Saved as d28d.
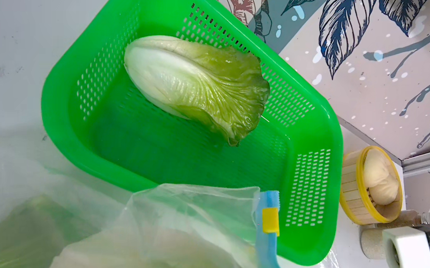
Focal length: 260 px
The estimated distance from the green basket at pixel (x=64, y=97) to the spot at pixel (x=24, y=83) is 0.114 metres.
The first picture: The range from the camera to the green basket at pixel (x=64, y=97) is 0.255 metres.
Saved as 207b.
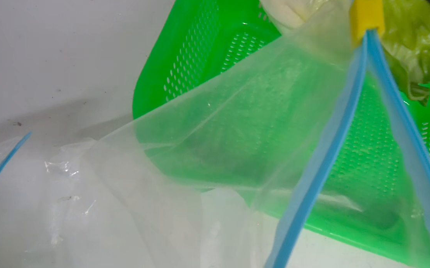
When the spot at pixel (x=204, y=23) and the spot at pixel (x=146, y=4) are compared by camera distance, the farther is the spot at pixel (x=146, y=4).
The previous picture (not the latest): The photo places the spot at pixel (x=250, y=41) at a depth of 0.397 metres.
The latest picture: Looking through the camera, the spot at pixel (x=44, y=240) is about 0.277 metres away.
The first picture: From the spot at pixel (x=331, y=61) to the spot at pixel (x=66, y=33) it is 0.467 metres.
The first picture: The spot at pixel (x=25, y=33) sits 0.355 metres from the camera.
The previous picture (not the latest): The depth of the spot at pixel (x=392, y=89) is 0.572 metres.
